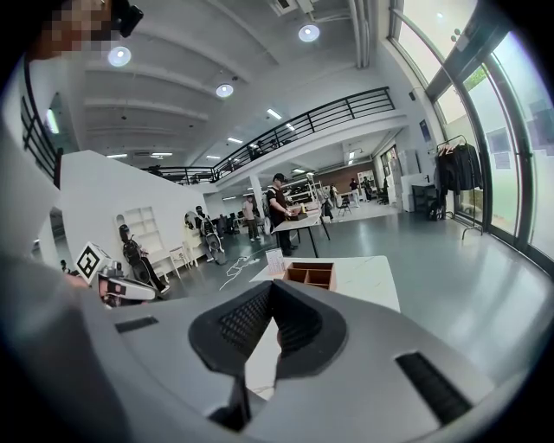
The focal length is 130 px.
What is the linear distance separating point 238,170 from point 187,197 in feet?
7.898

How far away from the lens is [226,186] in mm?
5991

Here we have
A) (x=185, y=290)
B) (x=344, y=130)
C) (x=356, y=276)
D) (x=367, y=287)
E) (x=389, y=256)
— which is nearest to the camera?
(x=367, y=287)

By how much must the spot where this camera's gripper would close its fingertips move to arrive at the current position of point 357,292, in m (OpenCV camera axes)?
(0.329, 0.233, 0.318)

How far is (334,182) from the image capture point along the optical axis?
637.2cm

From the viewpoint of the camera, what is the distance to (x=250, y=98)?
4.011 m

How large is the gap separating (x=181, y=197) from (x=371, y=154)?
27.556 feet

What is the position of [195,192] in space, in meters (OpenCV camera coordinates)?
(-2.748, -0.917, 4.024)

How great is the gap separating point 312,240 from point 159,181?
4.161 metres

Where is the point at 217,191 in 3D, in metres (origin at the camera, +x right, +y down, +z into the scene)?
(-3.050, -1.458, 6.491)

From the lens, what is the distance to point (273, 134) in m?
4.583

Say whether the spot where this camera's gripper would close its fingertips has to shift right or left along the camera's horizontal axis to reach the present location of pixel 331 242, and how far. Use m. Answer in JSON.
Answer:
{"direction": "right", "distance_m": 1.265}

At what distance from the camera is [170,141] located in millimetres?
4902

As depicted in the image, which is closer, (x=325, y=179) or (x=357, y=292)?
(x=357, y=292)

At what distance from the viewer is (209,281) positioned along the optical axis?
7.605 feet

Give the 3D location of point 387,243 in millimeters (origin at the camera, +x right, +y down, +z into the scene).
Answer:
(2024, 441, 1929)

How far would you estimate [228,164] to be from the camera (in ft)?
19.417

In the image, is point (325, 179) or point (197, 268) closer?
point (197, 268)

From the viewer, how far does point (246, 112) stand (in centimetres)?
467.3

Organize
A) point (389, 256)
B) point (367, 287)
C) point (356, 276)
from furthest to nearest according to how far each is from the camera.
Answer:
point (389, 256) > point (356, 276) > point (367, 287)

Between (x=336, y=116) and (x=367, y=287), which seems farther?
(x=336, y=116)

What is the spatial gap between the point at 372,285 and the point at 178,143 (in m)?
8.384

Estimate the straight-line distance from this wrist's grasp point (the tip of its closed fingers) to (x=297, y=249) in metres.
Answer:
2.837

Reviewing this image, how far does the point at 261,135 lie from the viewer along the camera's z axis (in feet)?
15.035

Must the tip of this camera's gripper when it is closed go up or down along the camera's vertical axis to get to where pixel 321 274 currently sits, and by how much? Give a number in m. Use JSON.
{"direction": "down", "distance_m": 0.162}

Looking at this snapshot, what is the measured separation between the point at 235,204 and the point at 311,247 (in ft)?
19.962

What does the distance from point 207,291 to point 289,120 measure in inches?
208.61
